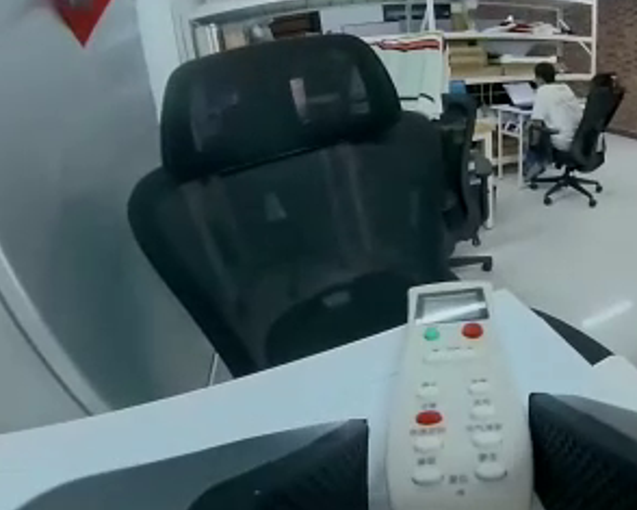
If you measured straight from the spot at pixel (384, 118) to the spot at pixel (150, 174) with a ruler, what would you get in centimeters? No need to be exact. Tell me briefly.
Somewhere around 36 cm.
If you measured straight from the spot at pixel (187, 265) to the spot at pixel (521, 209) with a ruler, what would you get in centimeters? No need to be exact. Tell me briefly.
Somewhere around 254 cm.
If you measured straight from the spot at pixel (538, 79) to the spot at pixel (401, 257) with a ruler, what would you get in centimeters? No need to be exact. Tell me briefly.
Somewhere around 312 cm.
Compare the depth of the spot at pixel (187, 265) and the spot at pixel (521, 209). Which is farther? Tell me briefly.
The spot at pixel (521, 209) is further.
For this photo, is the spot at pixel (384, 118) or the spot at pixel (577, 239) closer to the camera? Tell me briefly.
It's the spot at pixel (384, 118).
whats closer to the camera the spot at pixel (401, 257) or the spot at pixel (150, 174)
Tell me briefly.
The spot at pixel (150, 174) is in front.
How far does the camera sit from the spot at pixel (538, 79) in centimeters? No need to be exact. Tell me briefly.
Roughly 239 cm from the viewpoint.
